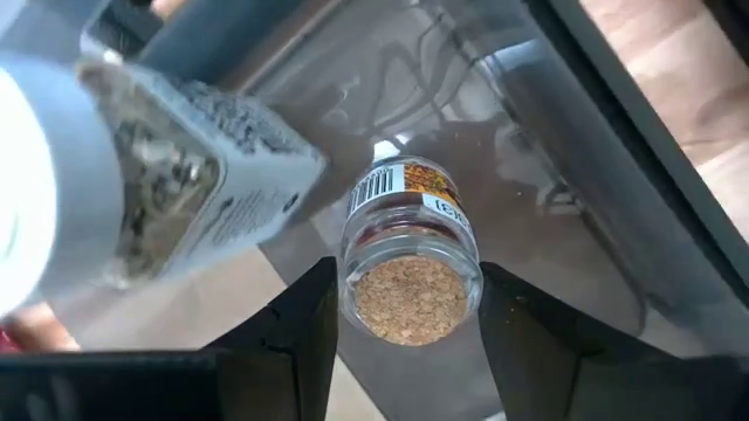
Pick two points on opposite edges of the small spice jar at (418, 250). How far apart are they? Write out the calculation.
True size ≈ 3.7 cm
Opposite edges: (341, 250), (476, 250)
Apparent size = 476 - 341 = 135 px
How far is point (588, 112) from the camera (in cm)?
12.2
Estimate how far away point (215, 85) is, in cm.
16.2
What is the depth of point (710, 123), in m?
0.131
